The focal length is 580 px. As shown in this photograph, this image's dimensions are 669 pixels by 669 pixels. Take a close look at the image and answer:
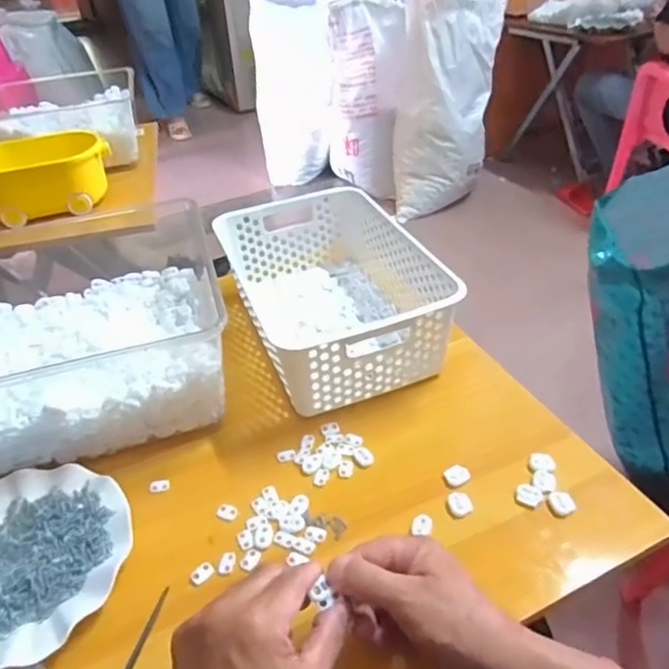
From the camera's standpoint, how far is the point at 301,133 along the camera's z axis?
7.320ft

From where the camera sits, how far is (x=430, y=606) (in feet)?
1.179

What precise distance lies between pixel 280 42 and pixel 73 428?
200.3 centimetres

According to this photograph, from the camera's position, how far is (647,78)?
160.5 cm

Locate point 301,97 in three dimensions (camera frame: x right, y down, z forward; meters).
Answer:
(-0.126, -0.907, 2.212)

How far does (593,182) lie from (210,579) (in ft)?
6.496

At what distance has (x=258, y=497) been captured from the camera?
536 mm

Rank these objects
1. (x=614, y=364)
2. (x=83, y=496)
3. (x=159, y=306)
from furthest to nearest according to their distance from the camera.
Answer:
(x=614, y=364) > (x=159, y=306) > (x=83, y=496)

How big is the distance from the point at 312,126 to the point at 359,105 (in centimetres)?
28.9

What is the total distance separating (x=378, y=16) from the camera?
6.288 feet

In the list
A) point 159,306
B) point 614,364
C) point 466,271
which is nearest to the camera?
point 159,306

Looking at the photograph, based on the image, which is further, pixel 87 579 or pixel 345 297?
pixel 345 297

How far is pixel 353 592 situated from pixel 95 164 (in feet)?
3.006

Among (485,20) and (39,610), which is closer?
(39,610)

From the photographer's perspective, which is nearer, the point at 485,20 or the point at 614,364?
the point at 614,364

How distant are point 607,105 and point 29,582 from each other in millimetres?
1997

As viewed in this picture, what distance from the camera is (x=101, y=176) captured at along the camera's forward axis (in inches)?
41.97

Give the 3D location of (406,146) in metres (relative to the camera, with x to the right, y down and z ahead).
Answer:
(0.248, -0.647, 1.985)

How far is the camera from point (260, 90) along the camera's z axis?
226.1 cm

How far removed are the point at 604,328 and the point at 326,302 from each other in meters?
0.401

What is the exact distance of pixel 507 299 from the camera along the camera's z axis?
137.0 centimetres

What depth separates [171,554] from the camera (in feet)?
1.612

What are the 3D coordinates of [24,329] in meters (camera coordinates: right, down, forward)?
(-0.367, -0.006, 0.684)
